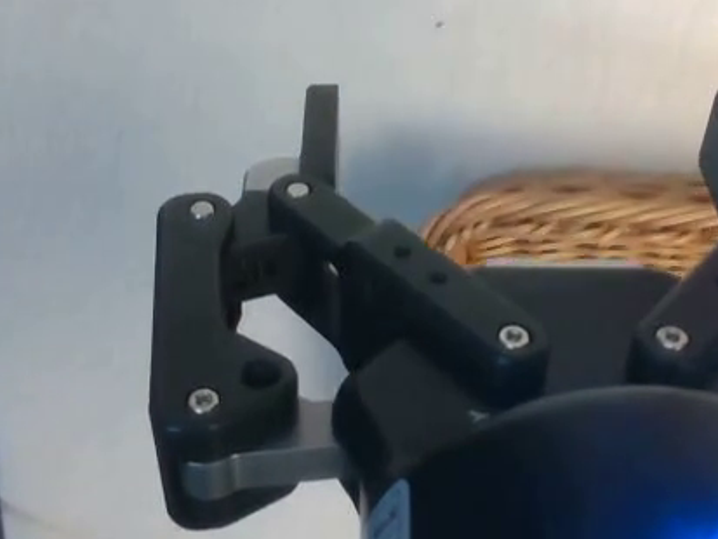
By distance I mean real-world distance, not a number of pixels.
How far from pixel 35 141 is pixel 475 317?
0.31 m

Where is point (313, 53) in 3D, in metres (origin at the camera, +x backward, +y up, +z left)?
(-0.379, 0.078, 0.016)

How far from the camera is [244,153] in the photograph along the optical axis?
0.41m

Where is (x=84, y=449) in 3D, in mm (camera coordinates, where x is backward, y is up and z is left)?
(-531, -89, 136)

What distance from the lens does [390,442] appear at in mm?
130

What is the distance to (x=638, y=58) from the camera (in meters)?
0.38

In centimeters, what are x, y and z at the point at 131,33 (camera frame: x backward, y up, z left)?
(-37.8, 8.4, 8.1)

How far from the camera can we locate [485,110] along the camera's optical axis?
392 mm

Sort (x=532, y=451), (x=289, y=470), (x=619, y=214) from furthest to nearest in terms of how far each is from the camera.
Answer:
(x=619, y=214) → (x=289, y=470) → (x=532, y=451)

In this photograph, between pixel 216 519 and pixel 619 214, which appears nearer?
pixel 216 519

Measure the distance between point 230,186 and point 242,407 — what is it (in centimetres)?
28.6

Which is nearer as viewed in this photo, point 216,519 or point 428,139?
point 216,519

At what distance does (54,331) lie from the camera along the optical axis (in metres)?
0.48

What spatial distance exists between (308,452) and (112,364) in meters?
0.36

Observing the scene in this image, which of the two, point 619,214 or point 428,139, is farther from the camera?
point 428,139

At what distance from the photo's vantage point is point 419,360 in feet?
0.47

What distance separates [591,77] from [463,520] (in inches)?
11.60

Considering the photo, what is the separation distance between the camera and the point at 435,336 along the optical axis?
0.466 ft

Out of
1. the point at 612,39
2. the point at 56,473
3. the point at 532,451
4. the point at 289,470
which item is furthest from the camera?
the point at 56,473

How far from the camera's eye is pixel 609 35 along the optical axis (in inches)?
14.57

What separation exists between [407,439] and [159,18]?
10.93 inches

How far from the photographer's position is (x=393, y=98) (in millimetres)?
390

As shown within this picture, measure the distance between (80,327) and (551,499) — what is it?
39.4 cm
